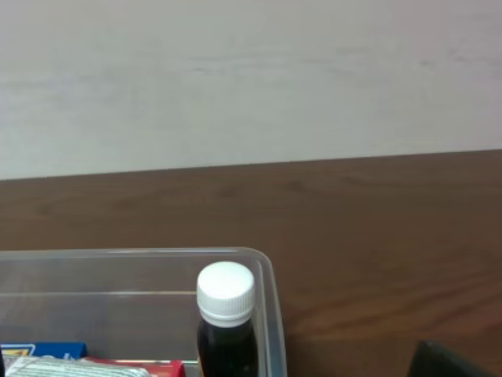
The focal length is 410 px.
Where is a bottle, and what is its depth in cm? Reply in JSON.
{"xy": [226, 340], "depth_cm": 19.9}
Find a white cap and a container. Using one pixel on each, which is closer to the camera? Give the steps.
White cap: pixel (226, 277), depth ≈ 19.8 cm
Container: pixel (103, 297), depth ≈ 27.9 cm
Compare the depths: 19.8 < 27.9
Closer to the camera: white cap
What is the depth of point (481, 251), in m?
0.392
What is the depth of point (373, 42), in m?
0.515
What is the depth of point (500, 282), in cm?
35.1
